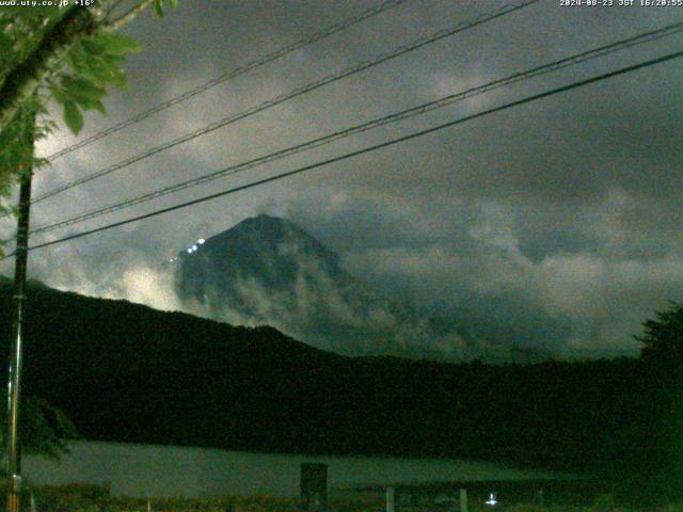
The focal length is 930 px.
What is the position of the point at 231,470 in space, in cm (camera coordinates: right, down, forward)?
(-485, 944, 4059)

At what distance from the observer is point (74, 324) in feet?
234

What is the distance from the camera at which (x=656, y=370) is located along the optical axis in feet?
161

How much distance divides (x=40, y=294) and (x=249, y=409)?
57.6ft

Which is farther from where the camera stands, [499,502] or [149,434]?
[149,434]

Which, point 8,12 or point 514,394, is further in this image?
point 514,394

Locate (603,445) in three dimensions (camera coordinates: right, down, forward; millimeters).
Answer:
(13566, 9809, 47906)

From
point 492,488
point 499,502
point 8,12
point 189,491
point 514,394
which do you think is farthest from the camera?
point 514,394

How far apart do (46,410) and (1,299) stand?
2757 centimetres

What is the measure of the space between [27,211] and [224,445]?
48194 mm

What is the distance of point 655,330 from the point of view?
5028cm

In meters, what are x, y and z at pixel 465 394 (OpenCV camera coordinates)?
(8.88, 9.87, 66.06)

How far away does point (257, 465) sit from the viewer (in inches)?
1724

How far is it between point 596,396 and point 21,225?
147 ft

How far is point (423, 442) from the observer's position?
59.7 meters

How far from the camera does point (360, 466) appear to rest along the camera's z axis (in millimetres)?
44625

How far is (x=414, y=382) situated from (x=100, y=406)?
77.8ft

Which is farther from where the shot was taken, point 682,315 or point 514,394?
point 514,394

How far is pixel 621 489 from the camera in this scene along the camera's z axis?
84.3 ft

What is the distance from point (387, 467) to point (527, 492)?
22.5m

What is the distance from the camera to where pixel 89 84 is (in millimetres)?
3465

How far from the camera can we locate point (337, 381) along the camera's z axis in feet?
243

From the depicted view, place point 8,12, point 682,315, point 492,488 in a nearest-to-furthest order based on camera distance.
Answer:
point 8,12, point 492,488, point 682,315
